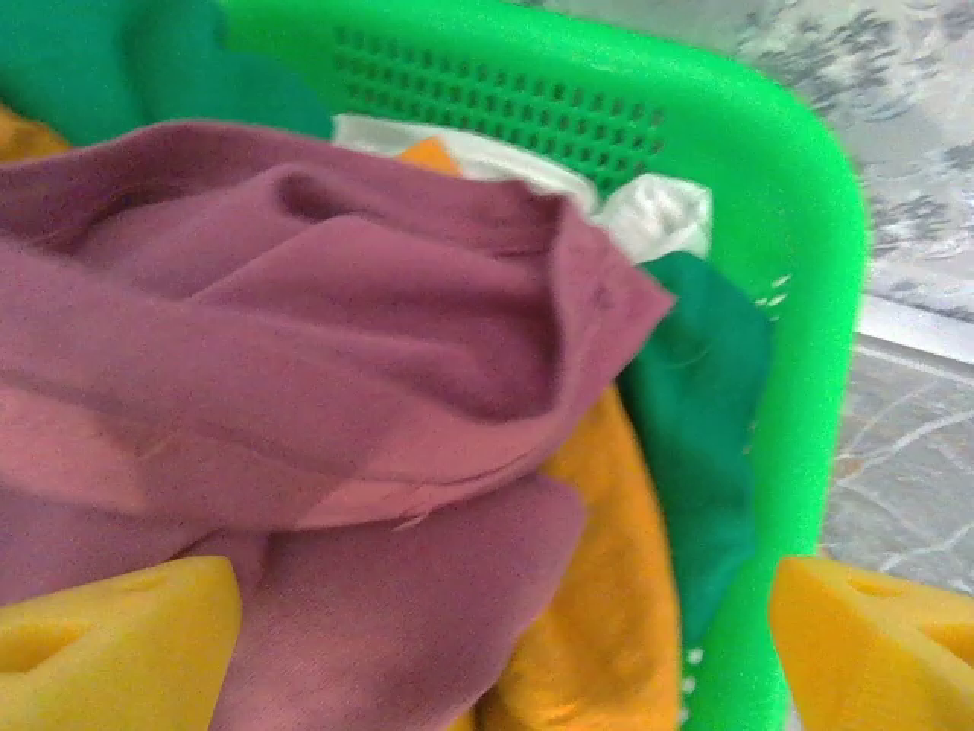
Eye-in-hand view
- which way to slide the mustard-orange t-shirt at (611, 594) so it lines up with the gripper, left or right in the photo?
- Left
- in the photo, which way should the gripper shift sideways to get out of the way of the green basket at (798, 305)?
- Left
- Assuming the green basket at (798, 305) stays put, should the mustard-orange t-shirt at (611, 594) be carried down or up in the picture to reach it?
- Up
